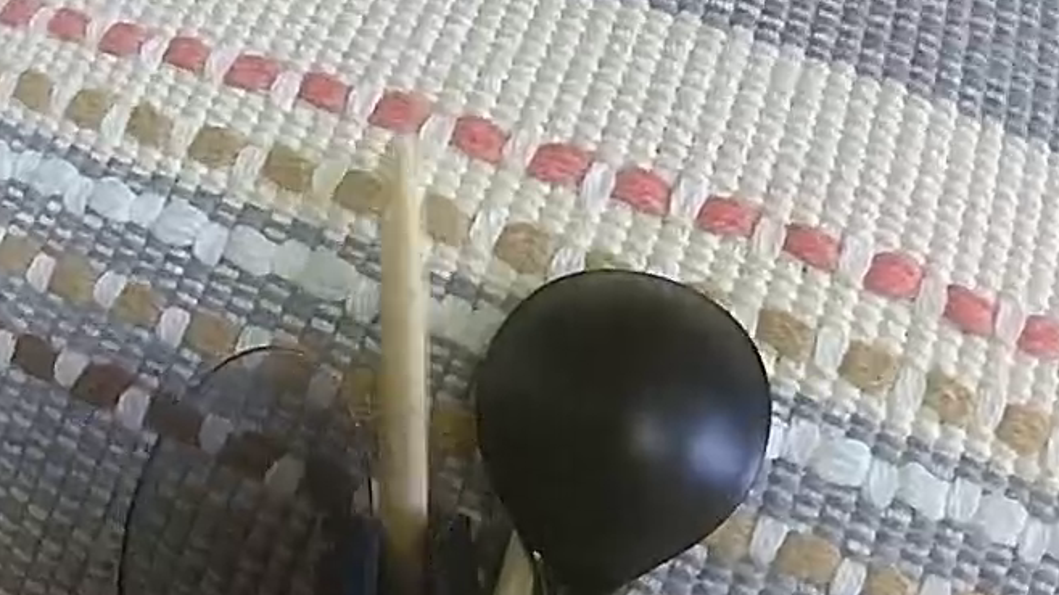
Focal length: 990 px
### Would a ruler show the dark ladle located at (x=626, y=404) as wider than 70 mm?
nope

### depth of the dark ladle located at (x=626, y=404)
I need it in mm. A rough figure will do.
~124 mm

